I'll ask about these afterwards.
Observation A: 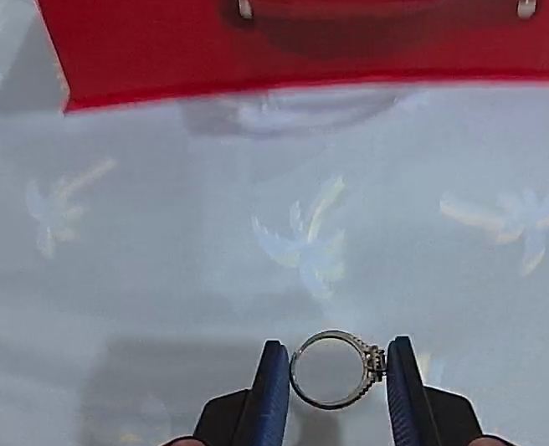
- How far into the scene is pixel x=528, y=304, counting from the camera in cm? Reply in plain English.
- The camera sees pixel x=528, y=304 at a depth of 16.9 centimeters.
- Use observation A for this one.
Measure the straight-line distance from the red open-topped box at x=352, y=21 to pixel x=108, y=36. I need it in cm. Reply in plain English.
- Measured in 3D, the distance from the red open-topped box at x=352, y=21 to pixel x=108, y=36 is 11.0 centimeters.
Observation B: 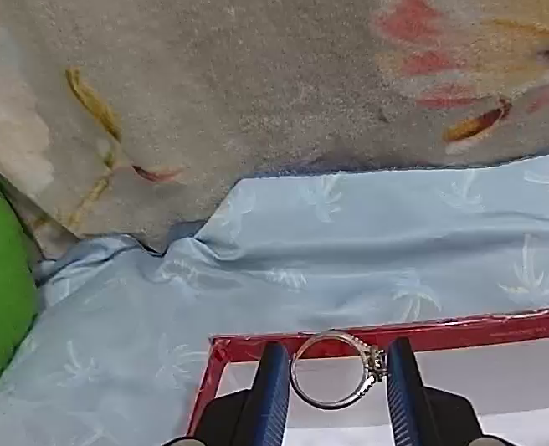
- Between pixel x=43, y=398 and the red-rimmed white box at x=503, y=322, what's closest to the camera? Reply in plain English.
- Weighing pixel x=43, y=398 against the red-rimmed white box at x=503, y=322 for camera distance, the nearer is the red-rimmed white box at x=503, y=322.
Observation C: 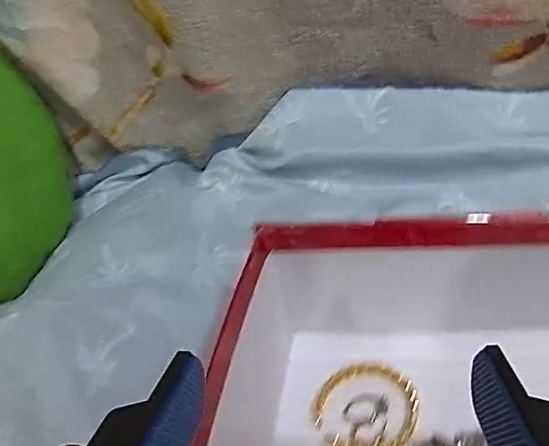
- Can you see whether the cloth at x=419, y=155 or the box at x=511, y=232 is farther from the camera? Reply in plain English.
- Measured from the camera, the farther of the cloth at x=419, y=155 and the box at x=511, y=232 is the cloth.
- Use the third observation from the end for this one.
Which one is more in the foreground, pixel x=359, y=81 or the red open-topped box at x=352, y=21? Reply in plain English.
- Comparing pixel x=359, y=81 and the red open-topped box at x=352, y=21, the smaller distance from the camera belongs to the red open-topped box at x=352, y=21.
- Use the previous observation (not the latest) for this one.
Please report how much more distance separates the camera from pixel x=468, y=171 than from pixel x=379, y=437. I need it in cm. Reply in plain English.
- Compared with pixel x=379, y=437, pixel x=468, y=171 is farther from the lens by 8.9 centimeters.
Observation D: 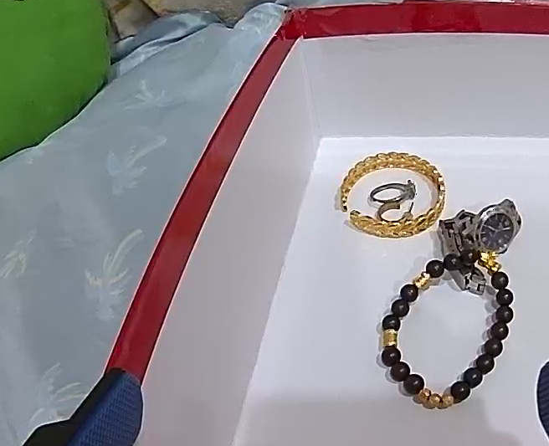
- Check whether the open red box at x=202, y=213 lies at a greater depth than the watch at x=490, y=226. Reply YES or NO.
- NO
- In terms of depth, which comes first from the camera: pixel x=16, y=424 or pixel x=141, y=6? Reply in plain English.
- Looking at pixel x=16, y=424 and pixel x=141, y=6, the camera sits closer to pixel x=16, y=424.
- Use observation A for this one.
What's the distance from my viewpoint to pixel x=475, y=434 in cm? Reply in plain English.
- Pixel x=475, y=434 appears at a camera distance of 7.9 centimeters.
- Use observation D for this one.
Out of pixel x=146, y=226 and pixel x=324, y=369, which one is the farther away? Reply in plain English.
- Of pixel x=146, y=226 and pixel x=324, y=369, the one farther from the camera is pixel x=146, y=226.
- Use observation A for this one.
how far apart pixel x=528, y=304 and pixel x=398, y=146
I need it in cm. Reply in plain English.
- The 3D distance between pixel x=528, y=304 and pixel x=398, y=146 comes to 8.9 centimeters.
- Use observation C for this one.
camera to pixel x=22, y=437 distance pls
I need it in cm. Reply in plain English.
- The depth at pixel x=22, y=437 is 28.8 centimeters.
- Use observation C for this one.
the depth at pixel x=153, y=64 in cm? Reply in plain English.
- The camera sees pixel x=153, y=64 at a depth of 41.6 centimeters.
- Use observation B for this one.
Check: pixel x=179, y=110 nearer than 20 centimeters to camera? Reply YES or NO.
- NO
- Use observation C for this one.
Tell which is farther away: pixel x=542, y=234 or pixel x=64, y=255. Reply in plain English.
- Of pixel x=542, y=234 and pixel x=64, y=255, the more distant from the viewpoint is pixel x=64, y=255.
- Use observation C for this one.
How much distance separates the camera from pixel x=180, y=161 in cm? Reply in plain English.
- The distance from the camera to pixel x=180, y=161 is 47.7 centimeters.
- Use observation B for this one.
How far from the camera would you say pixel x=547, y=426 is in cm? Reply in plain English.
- In camera coordinates, pixel x=547, y=426 has a depth of 26.7 centimeters.
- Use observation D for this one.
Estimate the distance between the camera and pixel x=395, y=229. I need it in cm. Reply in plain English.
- Pixel x=395, y=229 is at a depth of 25.8 centimeters.
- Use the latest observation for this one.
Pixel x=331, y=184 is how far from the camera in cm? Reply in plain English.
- In camera coordinates, pixel x=331, y=184 has a depth of 29.6 centimeters.
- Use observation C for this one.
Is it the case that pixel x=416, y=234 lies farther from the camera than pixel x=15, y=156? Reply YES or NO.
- NO
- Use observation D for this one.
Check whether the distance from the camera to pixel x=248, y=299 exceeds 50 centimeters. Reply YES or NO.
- NO
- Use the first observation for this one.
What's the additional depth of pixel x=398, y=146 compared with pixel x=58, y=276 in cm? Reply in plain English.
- Compared with pixel x=58, y=276, pixel x=398, y=146 is farther from the lens by 3.0 centimeters.
